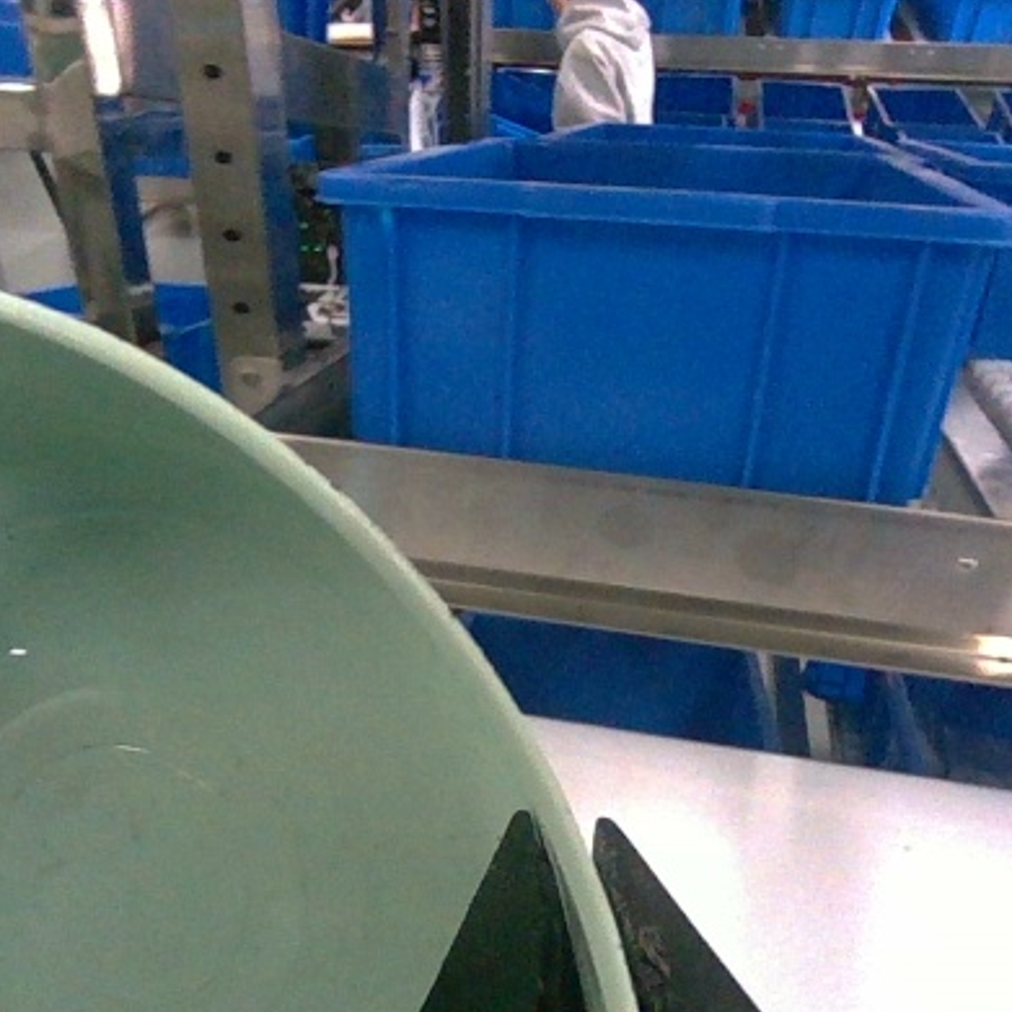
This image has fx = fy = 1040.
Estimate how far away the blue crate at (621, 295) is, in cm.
57.7
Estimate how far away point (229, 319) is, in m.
0.687
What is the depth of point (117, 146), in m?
0.651
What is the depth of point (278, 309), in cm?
68.0
